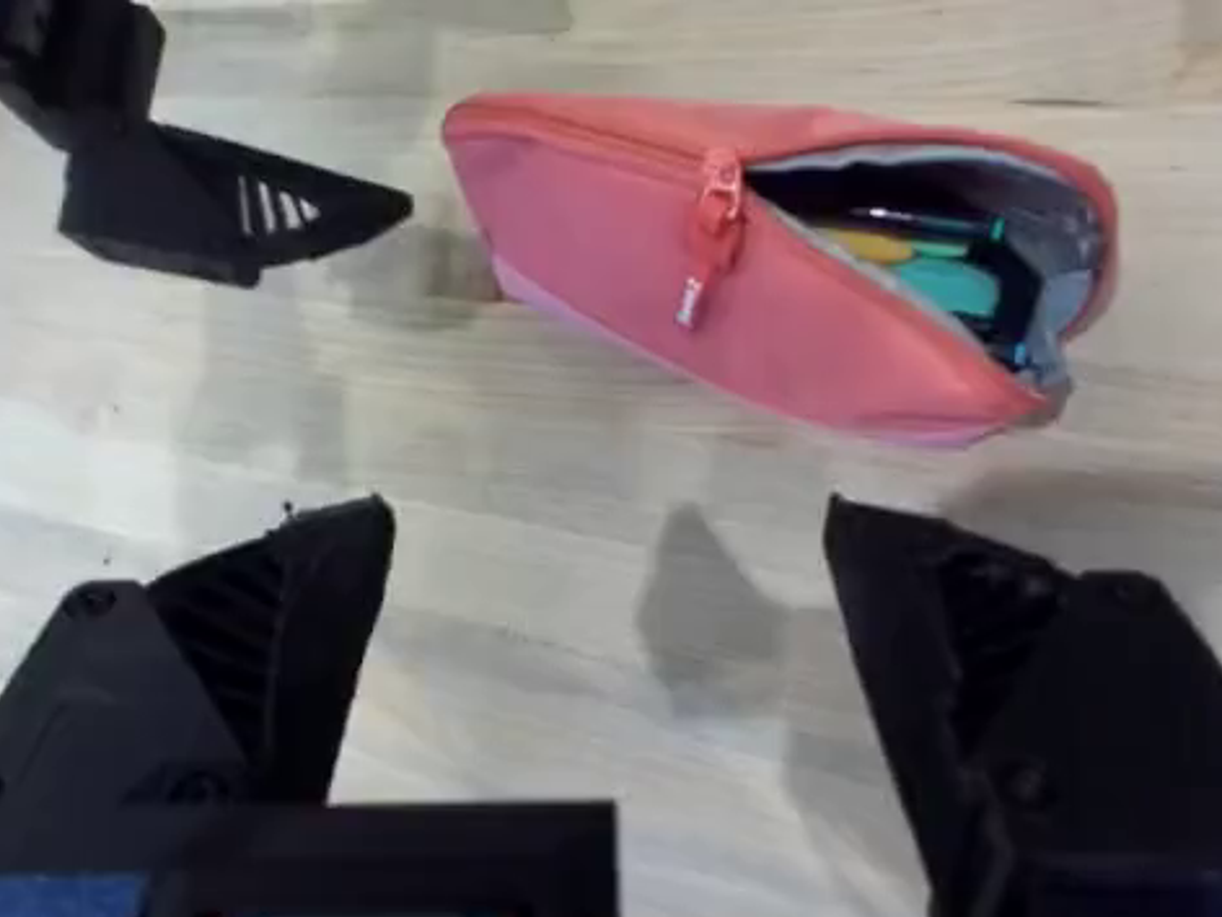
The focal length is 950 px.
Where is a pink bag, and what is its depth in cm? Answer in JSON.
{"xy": [617, 221], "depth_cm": 31.2}
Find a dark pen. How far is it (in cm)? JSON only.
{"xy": [1013, 288], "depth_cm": 30.6}
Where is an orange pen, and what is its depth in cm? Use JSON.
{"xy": [894, 247], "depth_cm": 31.7}
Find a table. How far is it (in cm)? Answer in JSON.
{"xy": [539, 493], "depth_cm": 39.5}
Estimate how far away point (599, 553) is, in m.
0.383
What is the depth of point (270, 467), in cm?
45.0
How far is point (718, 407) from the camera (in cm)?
37.0
